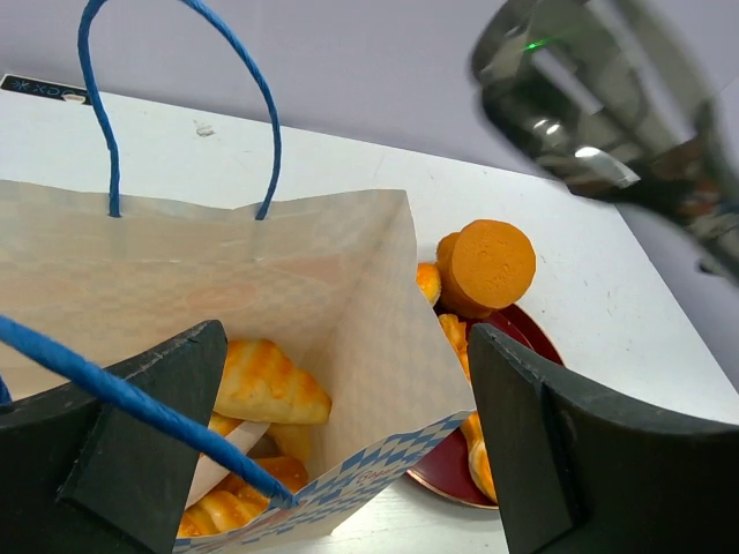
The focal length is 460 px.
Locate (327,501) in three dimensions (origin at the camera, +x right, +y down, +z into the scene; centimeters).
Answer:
(-2.0, 13.2, 27.0)

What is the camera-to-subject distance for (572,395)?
85 mm

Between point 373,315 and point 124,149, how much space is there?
484 mm

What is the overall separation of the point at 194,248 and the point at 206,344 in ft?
0.465

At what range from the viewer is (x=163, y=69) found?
651 mm

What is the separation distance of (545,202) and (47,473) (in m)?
0.924

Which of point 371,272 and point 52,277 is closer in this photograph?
point 52,277

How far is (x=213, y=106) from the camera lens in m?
0.710

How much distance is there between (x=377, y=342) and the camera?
30.6cm

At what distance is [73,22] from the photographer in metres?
0.582

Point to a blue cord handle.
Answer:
(139, 404)

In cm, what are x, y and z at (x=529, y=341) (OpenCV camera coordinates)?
(23.5, 8.3, 62.9)

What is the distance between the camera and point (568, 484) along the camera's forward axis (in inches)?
3.13

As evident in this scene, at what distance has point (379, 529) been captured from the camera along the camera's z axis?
1.399ft

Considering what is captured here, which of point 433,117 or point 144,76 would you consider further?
point 433,117

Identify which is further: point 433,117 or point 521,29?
point 433,117

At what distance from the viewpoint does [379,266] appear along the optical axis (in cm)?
30.3

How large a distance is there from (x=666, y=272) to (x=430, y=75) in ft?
1.970
